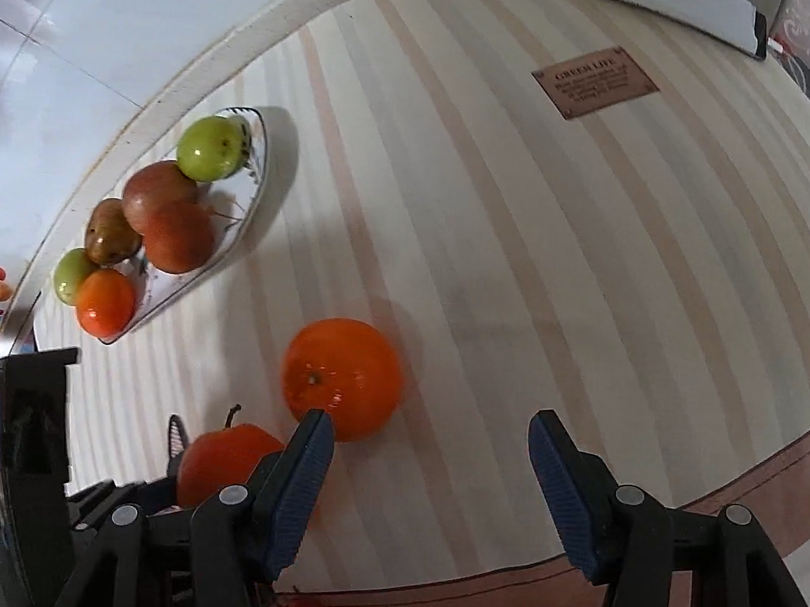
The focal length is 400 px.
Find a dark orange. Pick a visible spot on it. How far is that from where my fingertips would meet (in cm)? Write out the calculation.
Where the fingertips would meet: pixel (432, 424), depth ≈ 12.9 cm
Dark orange: pixel (341, 367), depth ≈ 18.0 cm
Ahead = object depth − fingertip depth = 18.0 − 12.9 = 5.1 cm
Right of the fingertips ≈ -4.2 cm
Down from the fingertips ≈ -1.2 cm
Straight-line distance = √(ahead² + right² + down²) = √(5.1² + (-4.2)² + (-1.2)²) = 6.7 cm
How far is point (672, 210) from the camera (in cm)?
18.6
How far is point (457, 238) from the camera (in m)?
0.221
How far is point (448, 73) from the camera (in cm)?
24.5
